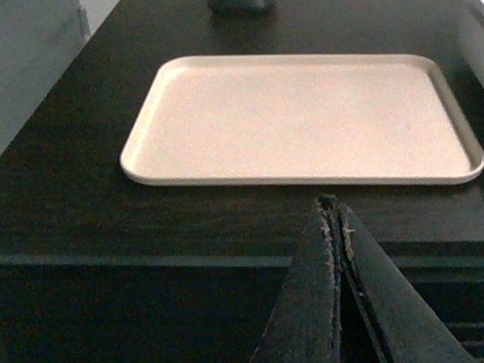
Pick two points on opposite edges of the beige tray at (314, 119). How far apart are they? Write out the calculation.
True size ~ 30.1 cm
Endpoints: (136, 120), (463, 119)
Apparent size = sqrt((463 - 136)**2 + (120 - 119)**2) = 327 px
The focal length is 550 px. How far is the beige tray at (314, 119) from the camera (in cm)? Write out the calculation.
Distance = focal length * true size / apparent size = 550 * 30.1 / 327 = 50.6 cm
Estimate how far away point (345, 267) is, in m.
0.083
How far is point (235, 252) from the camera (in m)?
0.396
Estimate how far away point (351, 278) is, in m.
0.080
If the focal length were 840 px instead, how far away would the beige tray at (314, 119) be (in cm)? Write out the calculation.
Distance = focal length * true size / apparent size = 840 * 30.1 / 327 = 77.3 cm
